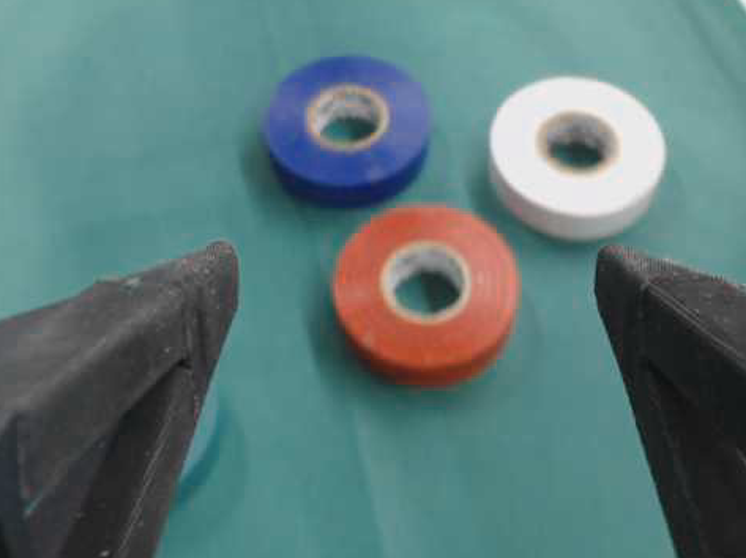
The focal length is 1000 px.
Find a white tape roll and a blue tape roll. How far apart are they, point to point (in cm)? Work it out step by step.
White tape roll: at (576, 147), depth ≈ 47.1 cm
Blue tape roll: at (335, 174), depth ≈ 43.7 cm
Difference across the image ≈ 11.2 cm
Depth difference = 47.1 − 43.7 = 3.4 cm
Total distance = √(difference across the image² + depth difference²) = √(11.2² + 3.4²) = 11.7 cm
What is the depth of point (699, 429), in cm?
13.6
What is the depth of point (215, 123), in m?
0.474
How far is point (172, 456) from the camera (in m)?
0.136
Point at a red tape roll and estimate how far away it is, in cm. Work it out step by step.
Position in the image: (443, 347)
Opposite edges: (333, 296), (518, 296)
Size in the image = 518 − 333 = 185 px
Actual size ≈ 7.4 cm
Distance from the camera = focal length × actual size / size in the image = 1000 × 7.4 / 185 = 40.0 cm
